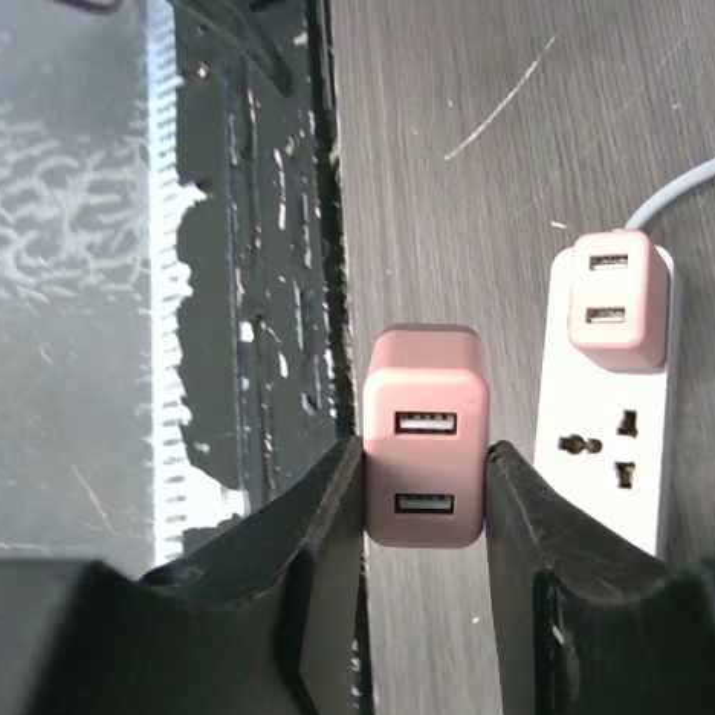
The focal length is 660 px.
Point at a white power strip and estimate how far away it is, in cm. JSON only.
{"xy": [590, 397], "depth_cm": 25.7}
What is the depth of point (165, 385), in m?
0.39
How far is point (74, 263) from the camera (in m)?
0.44
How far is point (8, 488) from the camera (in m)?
0.44
